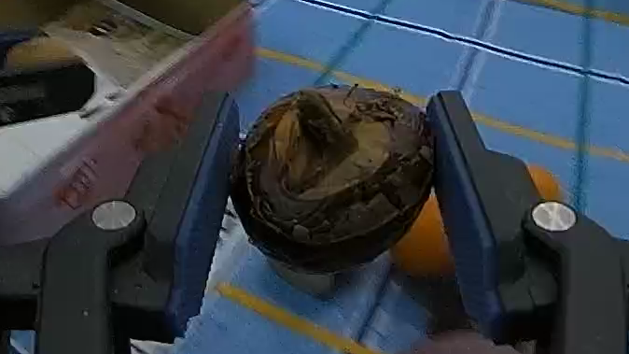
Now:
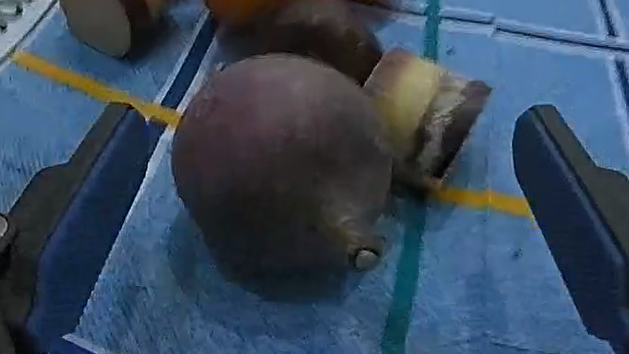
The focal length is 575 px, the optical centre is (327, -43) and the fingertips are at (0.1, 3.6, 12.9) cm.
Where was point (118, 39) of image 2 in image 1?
[316, 285]
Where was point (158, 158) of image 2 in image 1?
out of view
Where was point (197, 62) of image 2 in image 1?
[379, 299]
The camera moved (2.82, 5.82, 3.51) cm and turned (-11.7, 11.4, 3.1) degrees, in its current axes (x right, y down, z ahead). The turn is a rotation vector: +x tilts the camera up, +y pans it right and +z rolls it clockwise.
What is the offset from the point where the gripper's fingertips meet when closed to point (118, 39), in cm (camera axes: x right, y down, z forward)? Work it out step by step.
Match in image 1: (316, 285)
Lens distortion: too large to triangulate
Depth by eye ≈ 17.3 cm
Right of the camera ≈ -6.6 cm
Down from the camera ≈ 2.6 cm
Offset = (right, down, depth) - fingertips = (-6.6, 2.6, 17.3) - (0.1, 3.6, 12.9) = (-6.7, -1.0, 4.4) cm
Between the fingers? no
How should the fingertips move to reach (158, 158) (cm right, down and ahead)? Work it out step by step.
Match in image 1: out of view, so can't triangulate
Depth by eye ≈ 14.8 cm
Right of the camera ≈ -4.7 cm
Down from the camera ≈ 5.6 cm
Offset = (right, down, depth) - fingertips = (-4.7, 5.6, 14.8) - (0.1, 3.6, 12.9) = (-4.8, 2.0, 1.9) cm
Between the fingers? no
